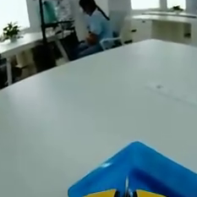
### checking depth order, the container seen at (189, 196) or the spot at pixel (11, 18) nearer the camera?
The container seen at (189, 196).

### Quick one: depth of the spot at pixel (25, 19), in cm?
Approx. 393.5 cm.

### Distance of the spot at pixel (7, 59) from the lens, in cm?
Approx. 184.0 cm.

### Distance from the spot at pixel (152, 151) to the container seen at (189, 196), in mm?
Approx. 81 mm.

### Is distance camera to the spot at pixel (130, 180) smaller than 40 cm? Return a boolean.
True

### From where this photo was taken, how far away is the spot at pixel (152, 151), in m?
Approx. 0.222 m.

